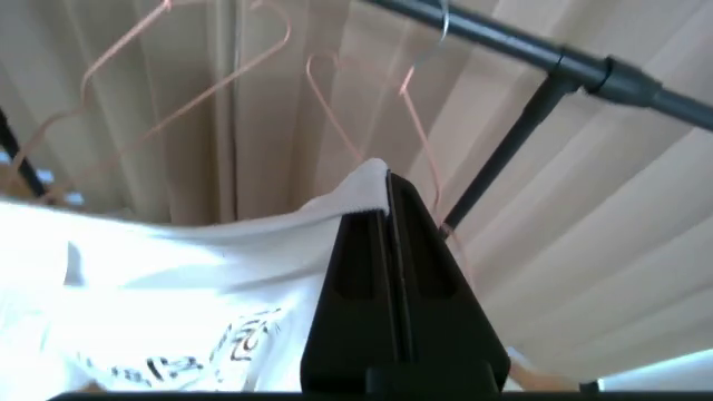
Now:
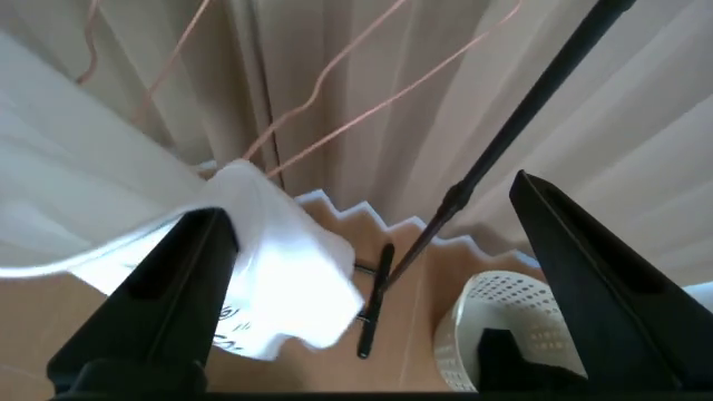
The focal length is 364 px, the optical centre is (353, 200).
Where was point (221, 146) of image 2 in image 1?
[181, 214]
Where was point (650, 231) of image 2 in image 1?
[584, 314]
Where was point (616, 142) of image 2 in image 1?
[549, 229]
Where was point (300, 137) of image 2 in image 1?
[265, 209]
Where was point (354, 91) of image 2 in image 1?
[323, 170]
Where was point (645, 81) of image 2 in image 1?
[567, 179]
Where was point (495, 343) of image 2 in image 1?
out of view
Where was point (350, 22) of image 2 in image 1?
[325, 110]
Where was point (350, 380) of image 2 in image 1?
out of view
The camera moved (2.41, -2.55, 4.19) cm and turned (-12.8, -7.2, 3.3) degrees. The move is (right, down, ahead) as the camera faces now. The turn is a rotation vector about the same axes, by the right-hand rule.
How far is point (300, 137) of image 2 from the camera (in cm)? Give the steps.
In image 1: (265, 209)
Lens distortion: small
Without the rotation = (265, 209) rotated by (12.8, 7.2, -3.3) degrees = (310, 131)
Parallax in x = 310 - 300 = 10 px
Pixels from centre = 310 - 353 = -43 px
Depth = (focal length * move right - pixels from centre * move ahead) / parallax = (364 * 2.41 - (-43) * 4.19) / 10 = (877.24 - (-180.17)) / 10 = 1057.41 / 10 = 105.7 cm
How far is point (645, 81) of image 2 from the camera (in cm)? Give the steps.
In image 1: (567, 179)
Lens distortion: small
Without the rotation = (567, 179) rotated by (12.8, 7.2, -3.3) degrees = (642, 73)
Parallax in y = 73 - 81 = -8 px, too small to triangulate
Depth: about 63.0 cm
